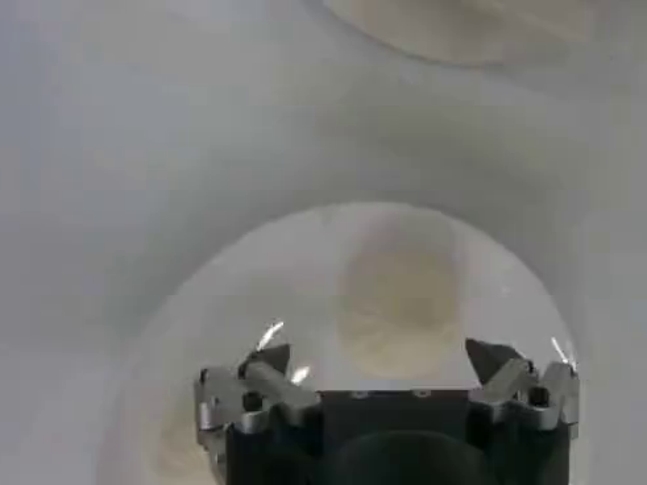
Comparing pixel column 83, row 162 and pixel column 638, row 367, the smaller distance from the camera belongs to pixel column 83, row 162.
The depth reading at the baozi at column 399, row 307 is 0.28 metres.
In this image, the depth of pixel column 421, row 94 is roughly 0.29 metres.
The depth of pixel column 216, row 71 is 0.27 metres.
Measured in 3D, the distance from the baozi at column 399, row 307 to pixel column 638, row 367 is 0.21 metres.
